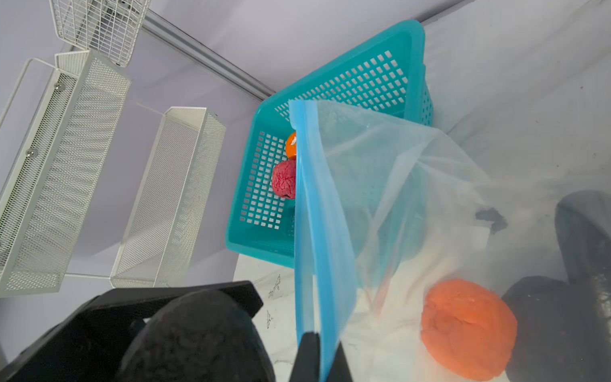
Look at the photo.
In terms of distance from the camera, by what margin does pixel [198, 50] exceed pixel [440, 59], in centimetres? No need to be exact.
around 27 cm

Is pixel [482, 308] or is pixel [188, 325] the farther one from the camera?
pixel [482, 308]

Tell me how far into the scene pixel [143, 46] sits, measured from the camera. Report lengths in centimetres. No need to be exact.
around 58 cm

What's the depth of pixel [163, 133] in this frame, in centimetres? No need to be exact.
around 58 cm

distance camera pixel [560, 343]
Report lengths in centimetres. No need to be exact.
around 18 cm

